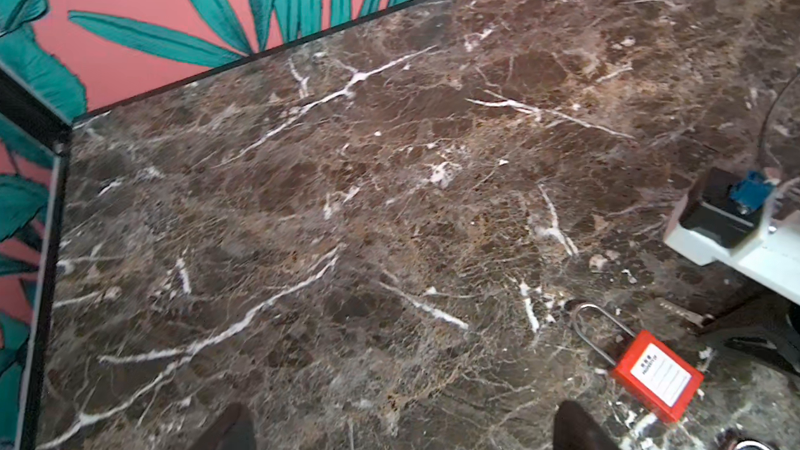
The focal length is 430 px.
- Is the breadth of the rigid red padlock at (x=658, y=377) smaller than 1.9 centimeters?
- nope
- camera to the rigid red padlock at (x=658, y=377) distance pls
- The distance between the camera and the rigid red padlock at (x=658, y=377) comes out to 30.1 centimeters.
